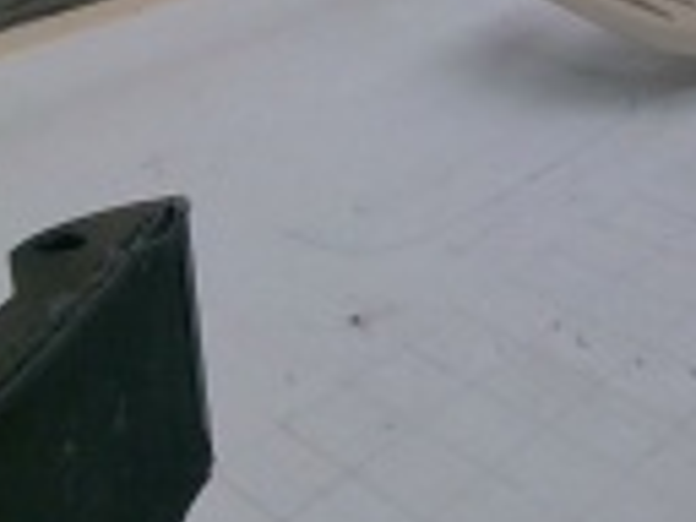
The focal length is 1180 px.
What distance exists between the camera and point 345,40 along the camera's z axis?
1.564 feet

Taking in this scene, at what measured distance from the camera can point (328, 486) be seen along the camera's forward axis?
26.5 centimetres

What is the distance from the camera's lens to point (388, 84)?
440 millimetres

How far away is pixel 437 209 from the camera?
0.360m

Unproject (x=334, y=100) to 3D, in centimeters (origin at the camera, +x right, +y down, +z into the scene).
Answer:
(-0.3, -5.8, 43.2)

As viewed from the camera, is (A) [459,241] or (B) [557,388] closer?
(B) [557,388]

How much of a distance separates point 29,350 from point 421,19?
0.431 m

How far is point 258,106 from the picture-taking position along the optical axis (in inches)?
17.10

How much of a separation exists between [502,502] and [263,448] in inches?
2.27

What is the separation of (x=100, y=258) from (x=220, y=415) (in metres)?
0.202

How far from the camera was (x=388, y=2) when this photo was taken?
51.2 centimetres

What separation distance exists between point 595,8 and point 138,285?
0.346 metres

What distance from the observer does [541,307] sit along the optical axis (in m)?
0.311

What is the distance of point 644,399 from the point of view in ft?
0.905

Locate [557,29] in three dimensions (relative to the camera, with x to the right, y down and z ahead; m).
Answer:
(0.086, -0.094, 0.470)

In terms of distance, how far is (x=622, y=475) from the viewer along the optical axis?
25.5 centimetres

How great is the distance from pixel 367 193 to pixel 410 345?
3.22 inches

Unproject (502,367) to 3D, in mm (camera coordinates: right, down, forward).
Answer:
(39, 26, 293)

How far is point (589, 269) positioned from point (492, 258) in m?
0.028
